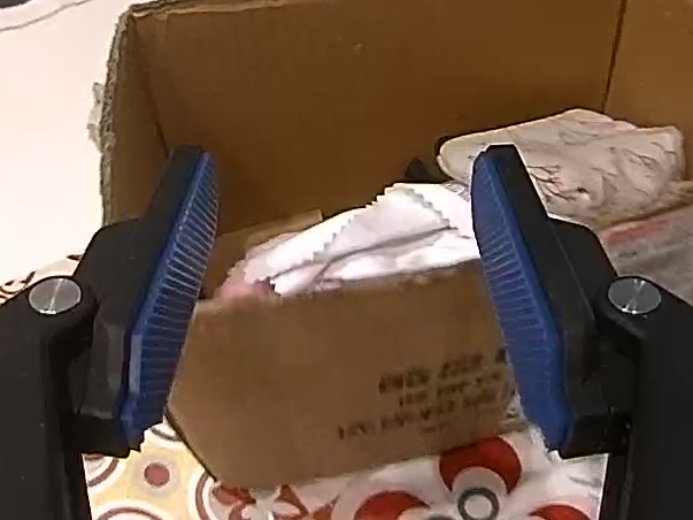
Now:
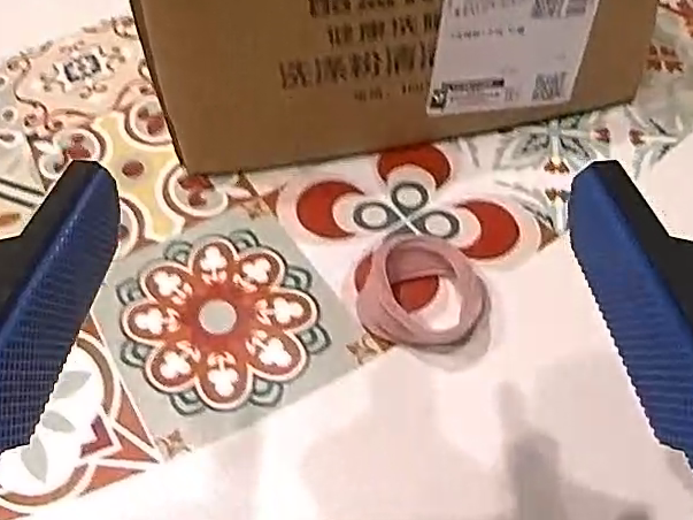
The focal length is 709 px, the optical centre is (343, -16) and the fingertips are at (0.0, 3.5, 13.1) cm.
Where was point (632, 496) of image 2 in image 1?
out of view
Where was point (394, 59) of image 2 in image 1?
[470, 399]
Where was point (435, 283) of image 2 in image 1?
out of view
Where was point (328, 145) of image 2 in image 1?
[384, 460]
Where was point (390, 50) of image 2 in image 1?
[465, 395]
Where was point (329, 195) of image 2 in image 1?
[389, 509]
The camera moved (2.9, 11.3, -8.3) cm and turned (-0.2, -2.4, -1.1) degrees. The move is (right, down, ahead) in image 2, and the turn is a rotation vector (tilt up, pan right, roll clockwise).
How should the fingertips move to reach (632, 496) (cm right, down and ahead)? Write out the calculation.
Match in image 1: out of view, so can't triangulate
Depth ≈ 17.4 cm
Right of the camera ≈ 9.5 cm
Down from the camera ≈ 16.9 cm
Offset = (right, down, depth) − fingertips = (9.5, 16.9, 17.4) − (0.0, 3.5, 13.1) = (9.5, 13.4, 4.3) cm
Between the fingers? no
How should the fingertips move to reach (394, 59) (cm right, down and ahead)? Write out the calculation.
Match in image 1: (470, 399)
Lens distortion: too large to triangulate
Depth ≈ 29.4 cm
Right of the camera = (x − centre x) × depth / focal length = (394 − 343) × 29.4 / 709 = 2.1 cm
Down from the camera = (y − centre y) × depth / focal length = (59 − (-16)) × 29.4 / 709 = 3.1 cm
Offset = (right, down, depth) − fingertips = (2.1, 3.1, 29.4) − (0.0, 3.5, 13.1) = (2.1, -0.4, 16.3) cm
Between the fingers? no
